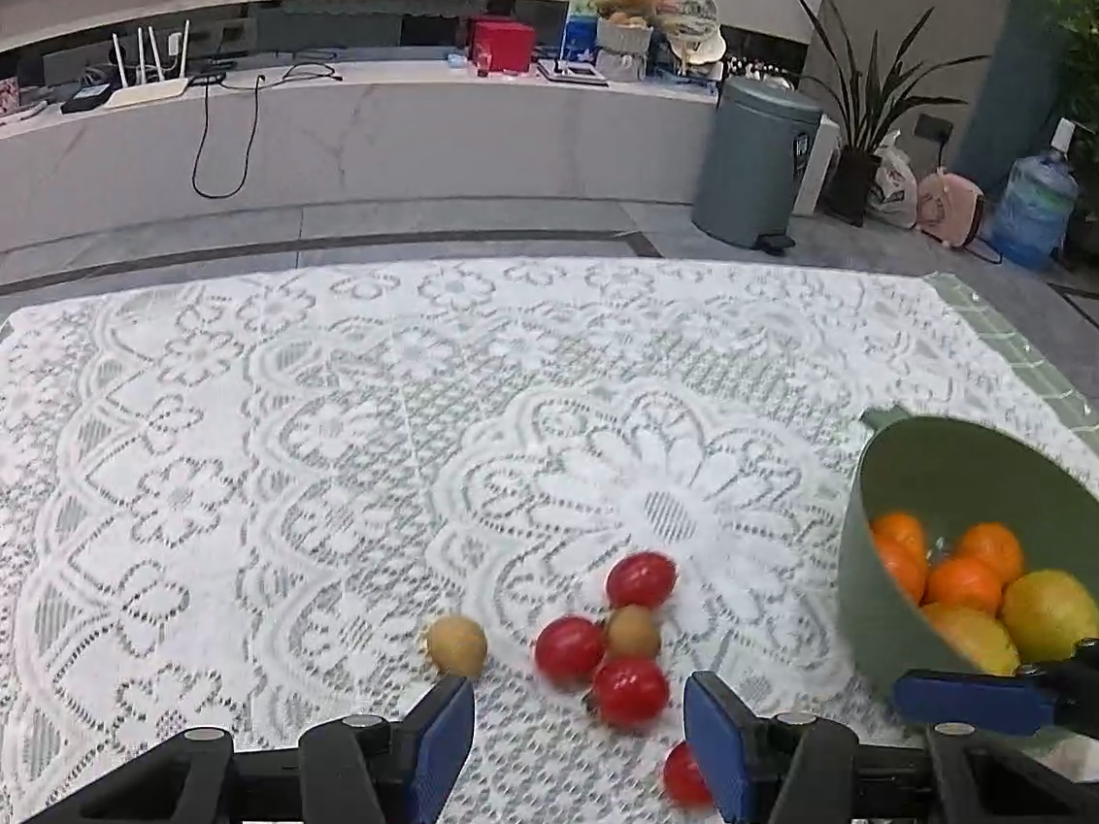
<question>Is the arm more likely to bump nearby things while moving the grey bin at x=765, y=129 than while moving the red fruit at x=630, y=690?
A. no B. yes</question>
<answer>B.</answer>
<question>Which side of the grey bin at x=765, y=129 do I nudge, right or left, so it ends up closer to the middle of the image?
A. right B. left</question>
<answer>A.</answer>
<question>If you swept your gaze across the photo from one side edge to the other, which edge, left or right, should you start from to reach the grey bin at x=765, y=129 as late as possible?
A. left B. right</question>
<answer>A.</answer>
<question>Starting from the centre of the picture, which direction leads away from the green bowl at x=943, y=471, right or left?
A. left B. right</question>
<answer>A.</answer>
